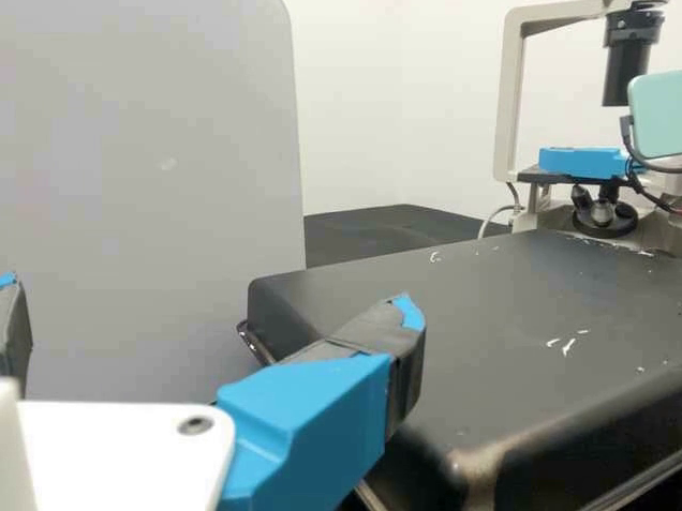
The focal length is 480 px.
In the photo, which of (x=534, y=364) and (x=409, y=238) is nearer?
(x=534, y=364)

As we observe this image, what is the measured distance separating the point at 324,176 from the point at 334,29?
349 mm

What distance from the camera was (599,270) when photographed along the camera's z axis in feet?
1.294

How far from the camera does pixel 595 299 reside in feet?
1.116

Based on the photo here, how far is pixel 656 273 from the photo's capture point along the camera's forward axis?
386mm

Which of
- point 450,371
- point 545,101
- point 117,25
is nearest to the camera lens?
point 450,371

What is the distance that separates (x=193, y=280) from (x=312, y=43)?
0.909m

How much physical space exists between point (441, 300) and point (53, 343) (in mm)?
289

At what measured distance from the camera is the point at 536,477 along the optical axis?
0.636 ft

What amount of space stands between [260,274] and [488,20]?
91.4 centimetres

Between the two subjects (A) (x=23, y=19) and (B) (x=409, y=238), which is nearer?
(A) (x=23, y=19)

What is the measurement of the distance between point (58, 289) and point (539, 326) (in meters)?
0.336

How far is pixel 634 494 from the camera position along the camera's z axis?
0.223 metres

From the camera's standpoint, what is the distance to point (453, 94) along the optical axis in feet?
3.855

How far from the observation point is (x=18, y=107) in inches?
12.60

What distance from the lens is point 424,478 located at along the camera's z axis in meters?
0.193

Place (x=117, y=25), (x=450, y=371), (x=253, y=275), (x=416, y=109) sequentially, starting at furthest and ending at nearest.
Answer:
(x=416, y=109)
(x=253, y=275)
(x=117, y=25)
(x=450, y=371)

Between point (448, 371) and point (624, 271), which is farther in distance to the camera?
point (624, 271)

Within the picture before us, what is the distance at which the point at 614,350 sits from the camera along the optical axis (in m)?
0.269

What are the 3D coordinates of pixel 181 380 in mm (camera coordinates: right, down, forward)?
(-139, 110, 422)

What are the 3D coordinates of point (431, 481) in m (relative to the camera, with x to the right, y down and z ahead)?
(0.035, 0.088, 0.188)

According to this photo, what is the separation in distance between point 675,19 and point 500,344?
32.15 inches

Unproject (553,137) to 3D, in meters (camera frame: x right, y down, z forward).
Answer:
(0.436, -0.242, 0.995)
